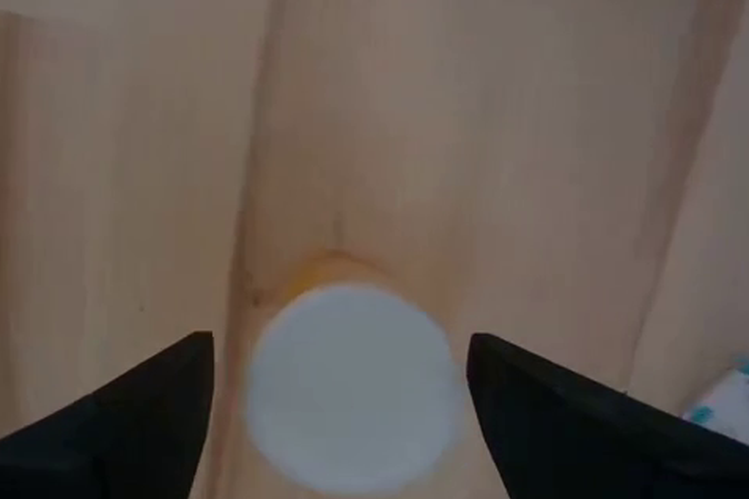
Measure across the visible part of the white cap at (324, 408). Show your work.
Real size ≈ 4.3 cm
Edges: (272, 465), (419, 307)
Size in the image = √((419 - 272)² + (465 - 307)²) = 216 px
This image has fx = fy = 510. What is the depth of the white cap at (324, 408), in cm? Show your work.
Depth = focal length × real size / size in the image = 510 × 4.3 / 216 = 10.2 cm
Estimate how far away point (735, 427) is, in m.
0.152
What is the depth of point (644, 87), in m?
0.154
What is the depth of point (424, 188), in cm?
15.9
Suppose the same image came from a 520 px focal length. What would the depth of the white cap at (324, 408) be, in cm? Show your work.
Depth = focal length × real size / size in the image = 520 × 4.3 / 216 = 10.4 cm
